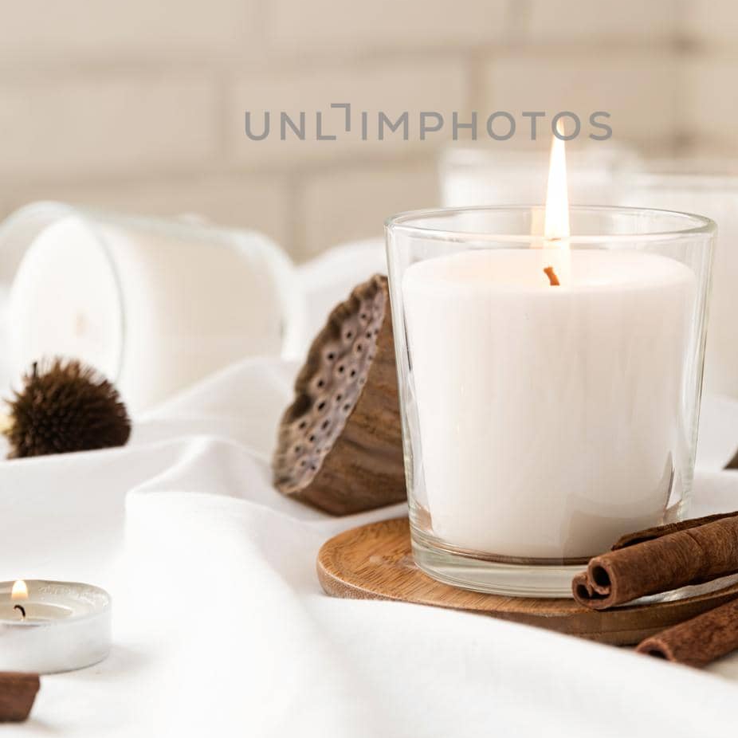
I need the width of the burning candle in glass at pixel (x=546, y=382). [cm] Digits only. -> 6.9
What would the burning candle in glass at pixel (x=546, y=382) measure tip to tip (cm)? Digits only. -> 10.1
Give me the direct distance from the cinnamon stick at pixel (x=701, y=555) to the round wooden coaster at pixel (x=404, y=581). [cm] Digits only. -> 7.0
